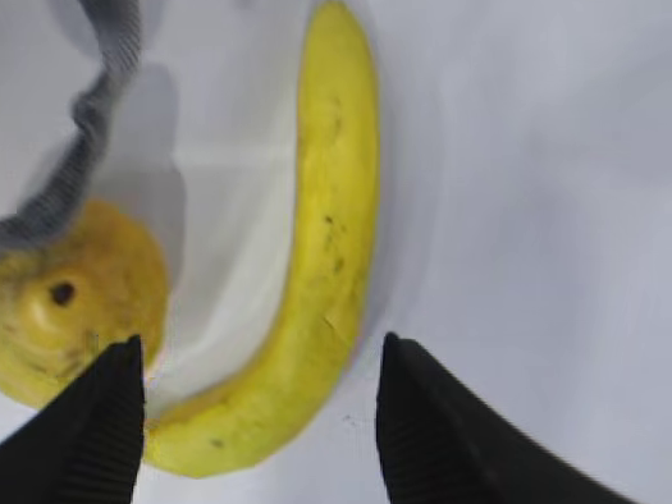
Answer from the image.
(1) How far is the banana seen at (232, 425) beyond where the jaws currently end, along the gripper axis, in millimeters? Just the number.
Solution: 100
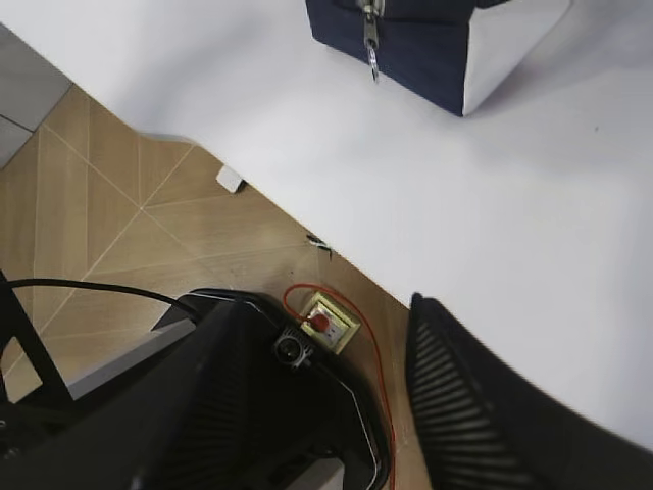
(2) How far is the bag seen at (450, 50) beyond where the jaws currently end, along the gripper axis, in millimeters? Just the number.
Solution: 218
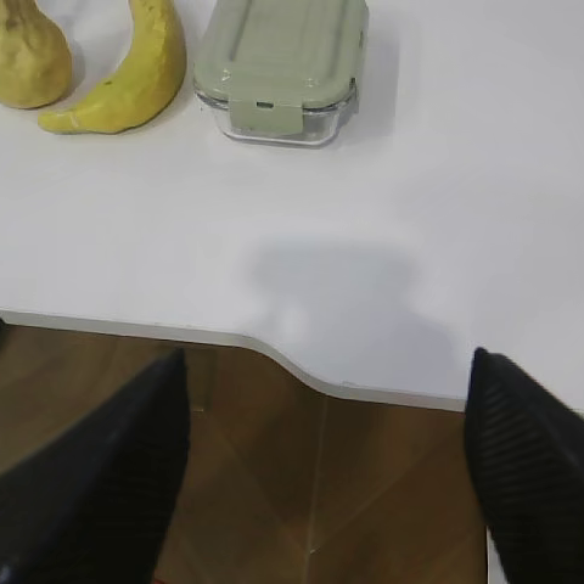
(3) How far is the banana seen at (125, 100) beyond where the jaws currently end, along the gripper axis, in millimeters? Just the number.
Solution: 315
